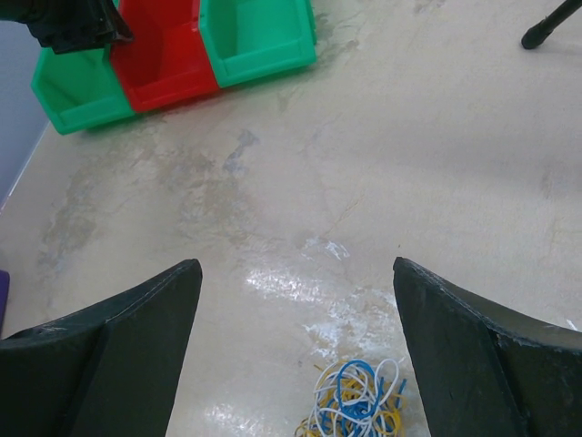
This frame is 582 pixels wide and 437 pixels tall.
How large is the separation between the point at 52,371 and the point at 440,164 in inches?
13.42

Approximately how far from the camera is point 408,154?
35.3 centimetres

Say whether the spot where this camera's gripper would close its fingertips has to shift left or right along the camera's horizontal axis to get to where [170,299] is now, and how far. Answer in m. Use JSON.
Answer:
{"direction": "left", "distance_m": 0.040}

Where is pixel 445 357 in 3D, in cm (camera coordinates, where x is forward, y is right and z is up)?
(9.7, 4.0, -3.6)

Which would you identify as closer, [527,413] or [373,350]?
[527,413]

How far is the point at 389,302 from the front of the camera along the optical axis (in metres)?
0.309

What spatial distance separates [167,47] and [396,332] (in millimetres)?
495

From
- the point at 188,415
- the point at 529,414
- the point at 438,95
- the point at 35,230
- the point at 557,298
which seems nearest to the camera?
the point at 529,414

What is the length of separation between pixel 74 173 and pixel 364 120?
394 mm

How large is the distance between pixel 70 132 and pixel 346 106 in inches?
14.56

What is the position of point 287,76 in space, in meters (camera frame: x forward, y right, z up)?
(0.434, -0.013, 0.179)

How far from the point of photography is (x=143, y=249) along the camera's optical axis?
40.6cm

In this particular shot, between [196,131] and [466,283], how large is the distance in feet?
1.139

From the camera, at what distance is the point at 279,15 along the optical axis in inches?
18.73

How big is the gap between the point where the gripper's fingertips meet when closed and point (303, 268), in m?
0.195

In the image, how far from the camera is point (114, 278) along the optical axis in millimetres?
404

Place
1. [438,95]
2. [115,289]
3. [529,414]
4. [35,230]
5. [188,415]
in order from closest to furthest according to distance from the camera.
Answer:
[529,414], [188,415], [438,95], [115,289], [35,230]

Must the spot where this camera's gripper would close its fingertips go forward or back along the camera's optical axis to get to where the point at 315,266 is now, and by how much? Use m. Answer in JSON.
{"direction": "forward", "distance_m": 0.191}

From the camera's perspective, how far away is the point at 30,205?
0.489 m

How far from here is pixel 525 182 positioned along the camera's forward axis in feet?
1.021

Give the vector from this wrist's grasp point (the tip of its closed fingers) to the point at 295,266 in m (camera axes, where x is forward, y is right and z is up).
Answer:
(0.197, -0.002, -0.023)

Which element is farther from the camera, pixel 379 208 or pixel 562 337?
pixel 379 208

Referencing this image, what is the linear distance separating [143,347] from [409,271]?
89mm

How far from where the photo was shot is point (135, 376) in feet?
0.300

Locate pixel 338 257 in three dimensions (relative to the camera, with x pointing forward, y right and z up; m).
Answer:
(0.337, 0.038, -0.031)

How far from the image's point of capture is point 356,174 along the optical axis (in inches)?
14.24

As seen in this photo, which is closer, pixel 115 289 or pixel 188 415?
pixel 188 415
